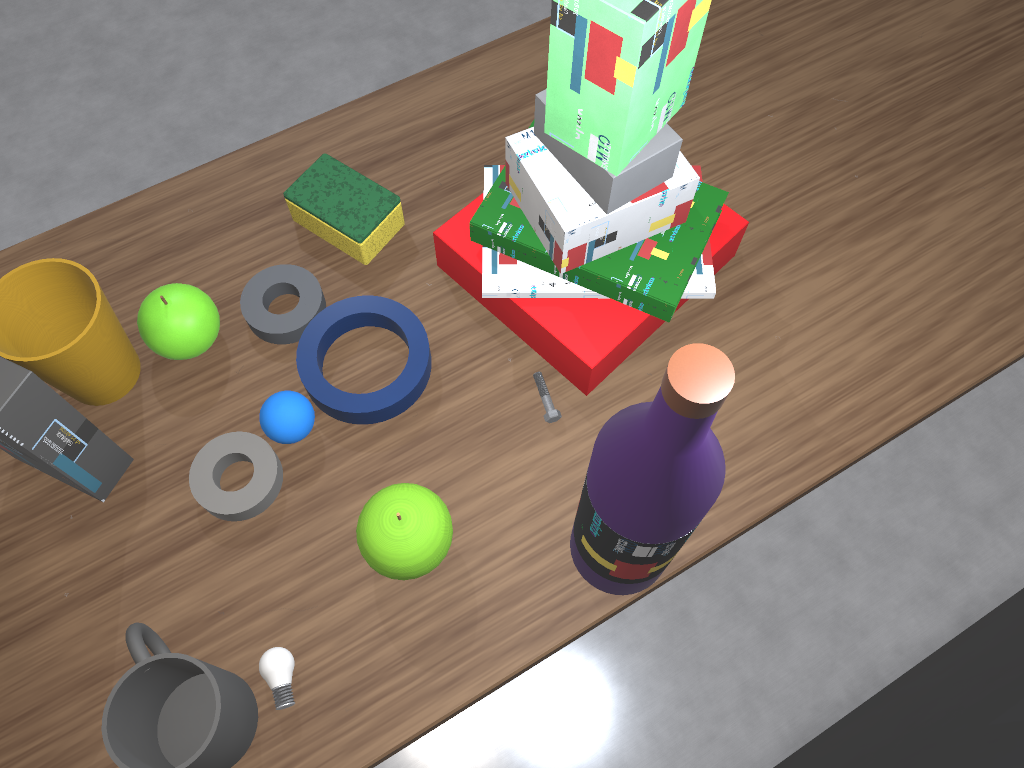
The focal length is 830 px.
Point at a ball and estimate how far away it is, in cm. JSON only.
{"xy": [287, 417], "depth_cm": 64.3}
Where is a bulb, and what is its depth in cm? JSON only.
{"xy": [278, 675], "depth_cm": 57.9}
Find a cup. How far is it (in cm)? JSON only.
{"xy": [55, 319], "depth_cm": 67.0}
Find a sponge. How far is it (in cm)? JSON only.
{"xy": [345, 208], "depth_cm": 72.9}
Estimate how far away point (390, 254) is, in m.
0.757
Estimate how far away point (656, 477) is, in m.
0.433
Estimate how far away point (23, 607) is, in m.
0.619
